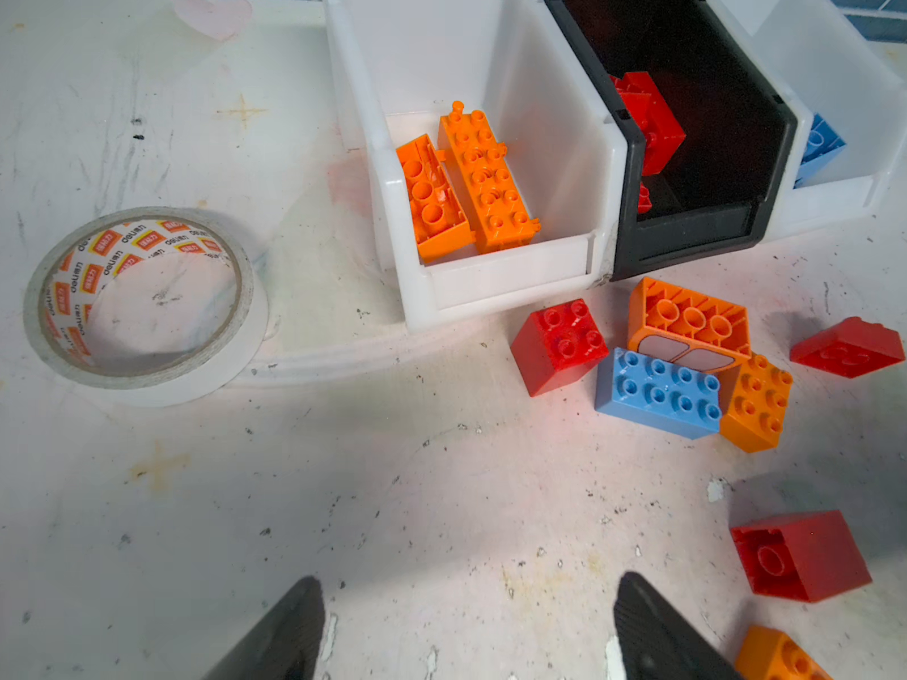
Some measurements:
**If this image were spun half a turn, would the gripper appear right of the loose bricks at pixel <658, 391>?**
Yes.

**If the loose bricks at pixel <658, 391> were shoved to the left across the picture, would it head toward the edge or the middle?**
The middle.

